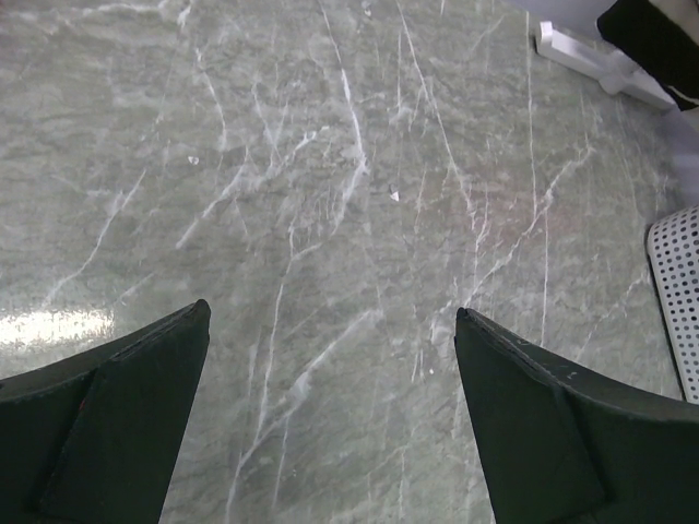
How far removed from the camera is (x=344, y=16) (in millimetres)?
408

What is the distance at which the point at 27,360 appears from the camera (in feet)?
0.77

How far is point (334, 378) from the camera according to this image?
323 mm

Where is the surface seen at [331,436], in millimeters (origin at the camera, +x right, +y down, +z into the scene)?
(-12, 125, 312)

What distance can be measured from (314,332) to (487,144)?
0.30 metres

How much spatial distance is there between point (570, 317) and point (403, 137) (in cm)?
27.8

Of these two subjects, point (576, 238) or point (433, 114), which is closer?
point (433, 114)

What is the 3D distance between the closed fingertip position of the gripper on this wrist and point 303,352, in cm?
17.5

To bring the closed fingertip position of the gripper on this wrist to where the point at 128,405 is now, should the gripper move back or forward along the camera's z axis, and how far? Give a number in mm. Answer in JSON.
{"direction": "back", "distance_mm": 53}

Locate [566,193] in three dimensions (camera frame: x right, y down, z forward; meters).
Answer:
(0.272, -0.089, 0.529)

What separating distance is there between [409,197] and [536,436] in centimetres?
32.9

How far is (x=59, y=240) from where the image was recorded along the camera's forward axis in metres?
0.25

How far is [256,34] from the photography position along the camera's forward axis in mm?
354

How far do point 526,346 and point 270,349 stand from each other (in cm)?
22.5

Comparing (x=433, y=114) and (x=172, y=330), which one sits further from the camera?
(x=433, y=114)

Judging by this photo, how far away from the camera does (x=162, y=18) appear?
316 mm

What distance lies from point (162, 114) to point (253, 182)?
0.08m

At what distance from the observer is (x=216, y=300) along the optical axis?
293mm

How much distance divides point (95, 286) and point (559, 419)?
0.871 ft

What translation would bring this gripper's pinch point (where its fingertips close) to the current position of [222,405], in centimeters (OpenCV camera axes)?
(-7.7, 7.5, 13.1)

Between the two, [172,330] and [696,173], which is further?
[696,173]

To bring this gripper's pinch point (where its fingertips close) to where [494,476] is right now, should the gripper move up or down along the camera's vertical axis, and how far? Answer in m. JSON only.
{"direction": "down", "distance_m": 0.037}

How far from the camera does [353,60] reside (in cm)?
40.2

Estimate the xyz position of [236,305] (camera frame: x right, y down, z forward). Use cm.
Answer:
(-7.8, 2.8, 29.9)

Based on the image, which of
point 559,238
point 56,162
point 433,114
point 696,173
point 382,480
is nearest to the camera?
point 56,162

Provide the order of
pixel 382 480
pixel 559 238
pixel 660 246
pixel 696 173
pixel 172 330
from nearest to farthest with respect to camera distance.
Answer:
pixel 172 330
pixel 382 480
pixel 559 238
pixel 660 246
pixel 696 173

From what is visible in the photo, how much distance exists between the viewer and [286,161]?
1.124 ft
